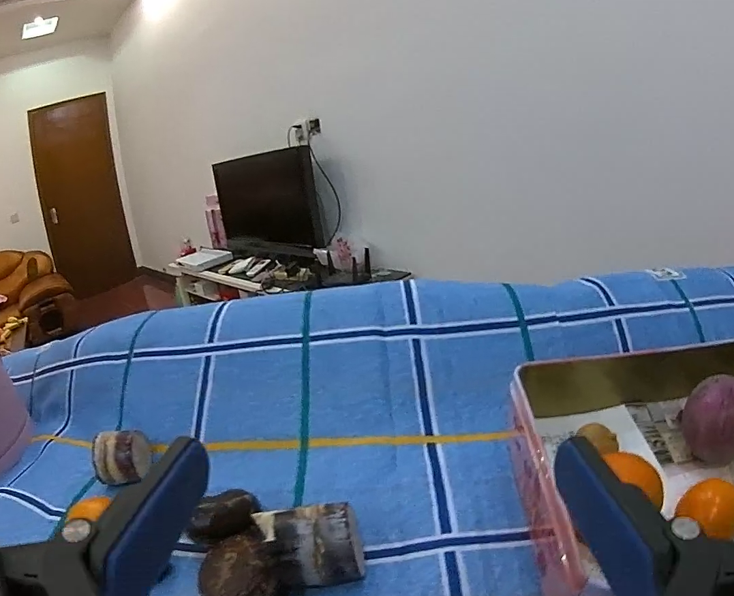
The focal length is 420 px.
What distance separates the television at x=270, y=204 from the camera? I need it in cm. 189 cm
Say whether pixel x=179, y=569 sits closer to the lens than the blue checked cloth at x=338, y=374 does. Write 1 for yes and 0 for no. 1
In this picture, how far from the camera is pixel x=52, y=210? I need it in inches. 128 in
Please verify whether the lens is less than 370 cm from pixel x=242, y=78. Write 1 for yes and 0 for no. 1
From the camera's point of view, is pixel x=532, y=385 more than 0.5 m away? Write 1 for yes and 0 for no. 0
